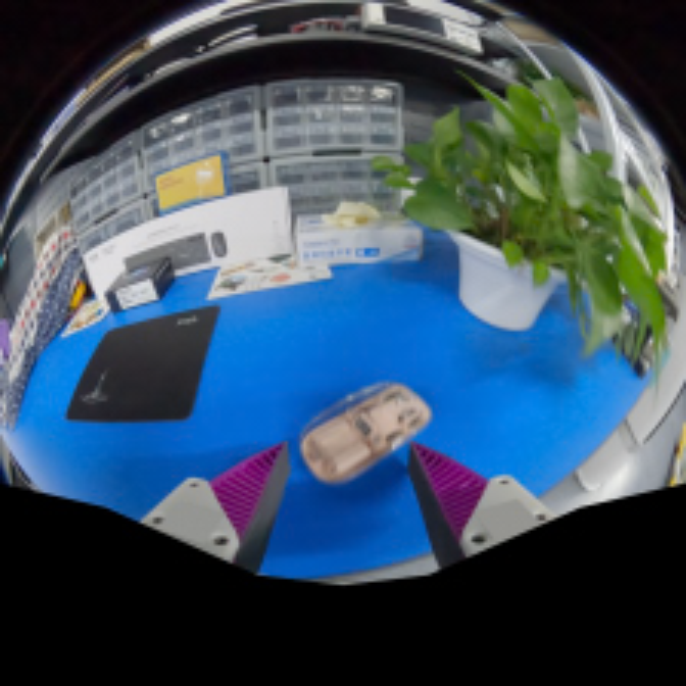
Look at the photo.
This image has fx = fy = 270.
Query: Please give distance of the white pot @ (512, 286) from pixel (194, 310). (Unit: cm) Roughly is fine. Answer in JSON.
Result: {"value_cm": 44}
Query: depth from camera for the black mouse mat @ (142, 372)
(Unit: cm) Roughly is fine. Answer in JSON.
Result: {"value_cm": 27}
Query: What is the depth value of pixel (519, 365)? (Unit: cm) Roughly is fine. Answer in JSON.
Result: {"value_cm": 26}
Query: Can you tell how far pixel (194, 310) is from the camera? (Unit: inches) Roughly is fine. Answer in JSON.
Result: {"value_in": 15}
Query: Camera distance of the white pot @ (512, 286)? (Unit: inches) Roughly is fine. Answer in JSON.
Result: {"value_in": 10}
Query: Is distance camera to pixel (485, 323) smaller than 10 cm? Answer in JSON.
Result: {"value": false}
